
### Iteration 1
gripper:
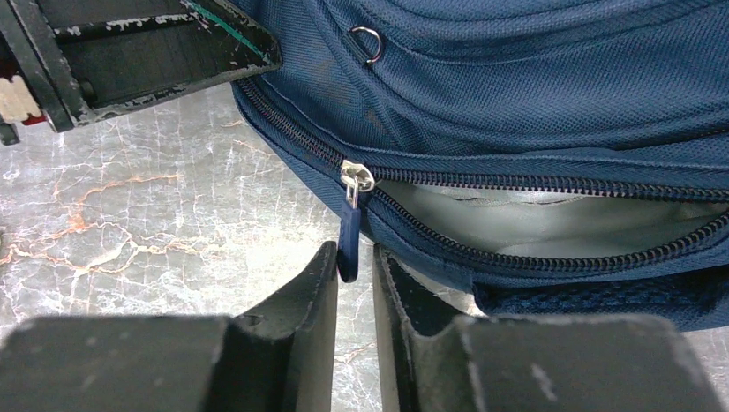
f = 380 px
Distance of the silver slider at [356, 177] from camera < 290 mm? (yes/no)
Yes.
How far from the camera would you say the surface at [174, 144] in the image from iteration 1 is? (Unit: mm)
Approx. 204 mm.

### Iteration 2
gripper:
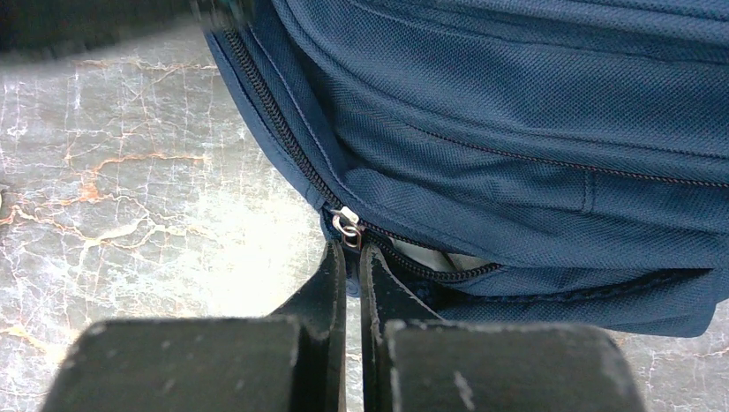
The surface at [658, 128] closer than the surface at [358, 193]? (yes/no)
Yes.
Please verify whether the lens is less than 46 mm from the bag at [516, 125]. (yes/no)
No.
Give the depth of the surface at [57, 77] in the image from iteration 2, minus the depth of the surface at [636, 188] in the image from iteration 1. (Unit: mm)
90 mm.
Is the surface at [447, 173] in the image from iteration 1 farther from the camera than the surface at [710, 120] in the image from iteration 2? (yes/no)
Yes.

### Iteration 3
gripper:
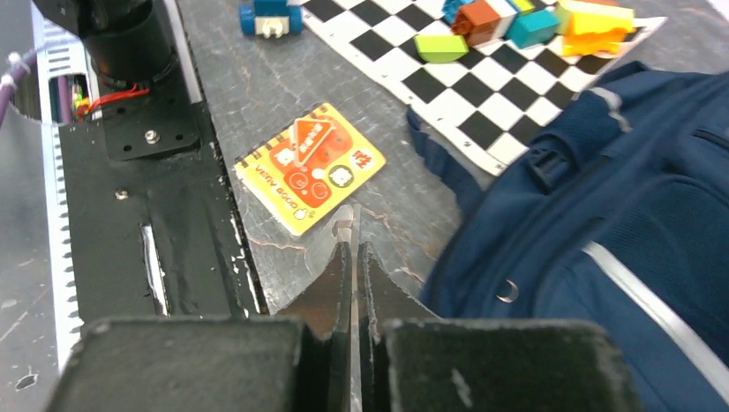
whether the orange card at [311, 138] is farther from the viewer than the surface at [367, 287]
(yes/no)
Yes.
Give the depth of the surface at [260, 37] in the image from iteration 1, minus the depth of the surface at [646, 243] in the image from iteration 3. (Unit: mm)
-55 mm.

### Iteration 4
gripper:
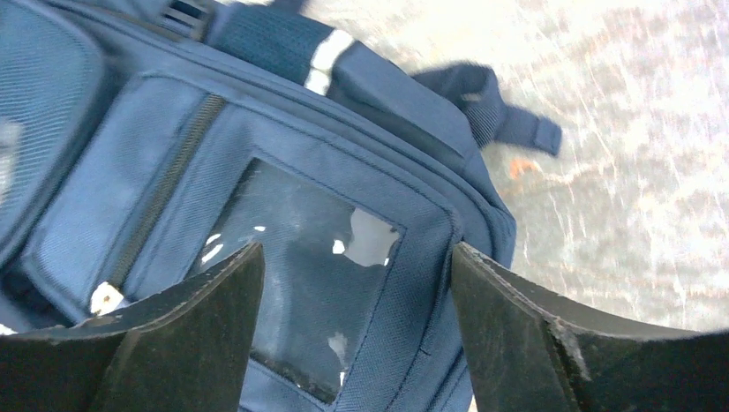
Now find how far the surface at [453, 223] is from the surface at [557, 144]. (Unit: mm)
Approx. 135 mm.
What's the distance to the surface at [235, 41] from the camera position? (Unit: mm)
Approx. 211 mm.
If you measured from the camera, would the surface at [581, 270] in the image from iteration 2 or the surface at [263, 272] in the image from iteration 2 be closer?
The surface at [581, 270] in the image from iteration 2.
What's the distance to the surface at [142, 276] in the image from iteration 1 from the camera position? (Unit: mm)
Approx. 202 mm.
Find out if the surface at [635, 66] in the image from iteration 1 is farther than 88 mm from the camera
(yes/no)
Yes.
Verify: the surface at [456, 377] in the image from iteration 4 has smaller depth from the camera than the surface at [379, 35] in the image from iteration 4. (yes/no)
Yes.
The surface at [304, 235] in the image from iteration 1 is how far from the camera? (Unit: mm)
Approx. 187 mm.
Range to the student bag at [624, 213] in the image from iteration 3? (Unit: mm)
Approx. 213 mm.
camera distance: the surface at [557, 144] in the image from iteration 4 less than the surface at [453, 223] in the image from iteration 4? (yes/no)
No.
